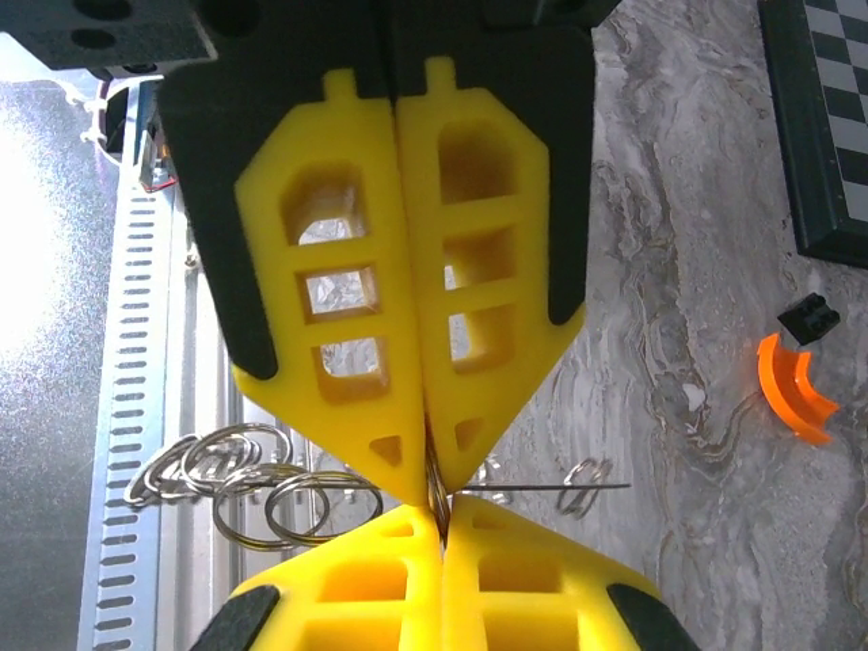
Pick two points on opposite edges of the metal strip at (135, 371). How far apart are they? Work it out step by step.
True size ≈ 3.9 cm
Endpoints: (104, 369), (165, 374)
Size in the image = √((165 − 104)² + (374 − 369)²) = 61 px
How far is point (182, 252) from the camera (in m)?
0.386
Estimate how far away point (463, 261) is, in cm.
8.0
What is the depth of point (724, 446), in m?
0.396
